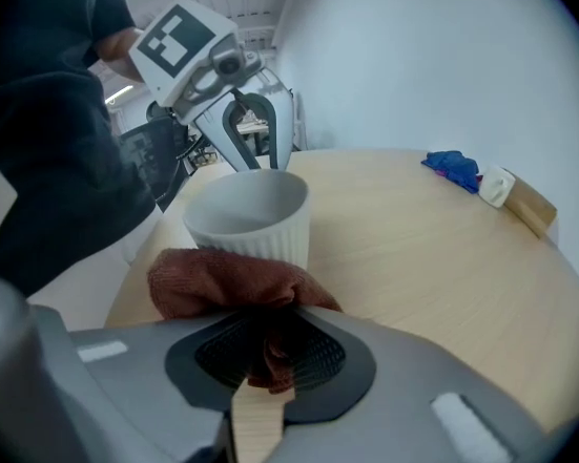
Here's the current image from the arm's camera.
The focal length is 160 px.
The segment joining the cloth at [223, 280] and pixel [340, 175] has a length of 35 centimeters.
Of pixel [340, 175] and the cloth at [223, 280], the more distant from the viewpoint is pixel [340, 175].
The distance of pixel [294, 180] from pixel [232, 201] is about 6 centimeters.
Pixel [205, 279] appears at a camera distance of 8 centimeters.
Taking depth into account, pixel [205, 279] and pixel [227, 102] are 16 centimeters apart.
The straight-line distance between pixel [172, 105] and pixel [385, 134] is 118 centimeters.
